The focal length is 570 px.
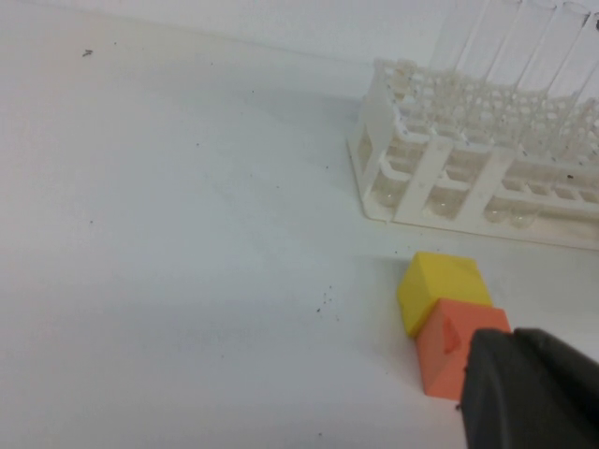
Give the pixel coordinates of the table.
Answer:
(187, 282)

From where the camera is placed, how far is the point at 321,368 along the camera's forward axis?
0.972 feet

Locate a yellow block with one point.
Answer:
(439, 283)

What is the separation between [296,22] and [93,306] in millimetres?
430

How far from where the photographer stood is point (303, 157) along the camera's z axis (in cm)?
45.8

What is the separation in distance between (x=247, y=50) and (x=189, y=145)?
209mm

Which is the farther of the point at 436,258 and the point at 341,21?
the point at 341,21

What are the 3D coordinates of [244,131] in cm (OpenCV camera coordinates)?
(-4.7, -8.1, 46.8)

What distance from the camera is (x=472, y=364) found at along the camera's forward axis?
113 mm

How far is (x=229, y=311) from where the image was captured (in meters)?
0.311

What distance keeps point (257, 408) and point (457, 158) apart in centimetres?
21.7

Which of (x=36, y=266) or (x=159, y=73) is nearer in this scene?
(x=36, y=266)

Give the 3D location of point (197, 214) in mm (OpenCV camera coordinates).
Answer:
(-68, -10, 370)

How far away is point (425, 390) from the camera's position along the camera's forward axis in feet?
0.981

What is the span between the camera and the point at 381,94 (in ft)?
1.358

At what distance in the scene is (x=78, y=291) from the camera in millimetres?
300

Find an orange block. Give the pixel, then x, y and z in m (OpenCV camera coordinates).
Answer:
(451, 347), at (0.074, 0.058, 0.283)

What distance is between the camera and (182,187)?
0.389 meters

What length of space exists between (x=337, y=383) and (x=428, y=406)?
0.048m
